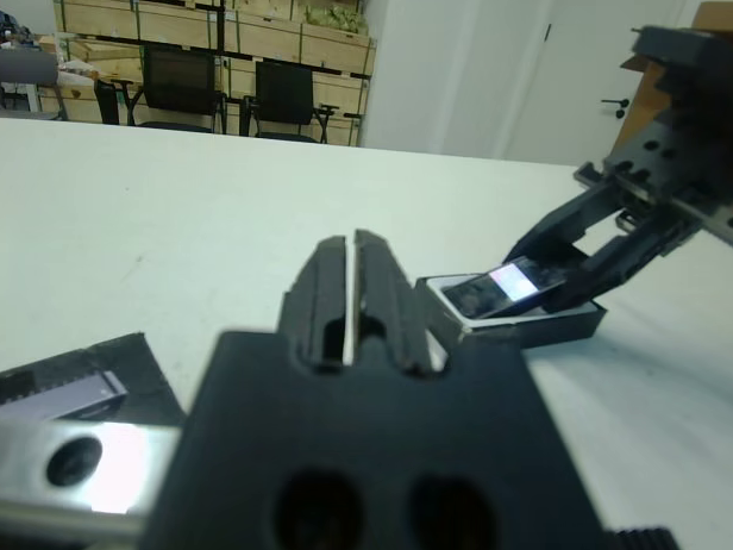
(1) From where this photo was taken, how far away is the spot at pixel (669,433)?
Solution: 0.16 m
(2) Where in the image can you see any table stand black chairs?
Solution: (183,87)
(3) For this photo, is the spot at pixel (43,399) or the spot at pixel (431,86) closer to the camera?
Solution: the spot at pixel (43,399)
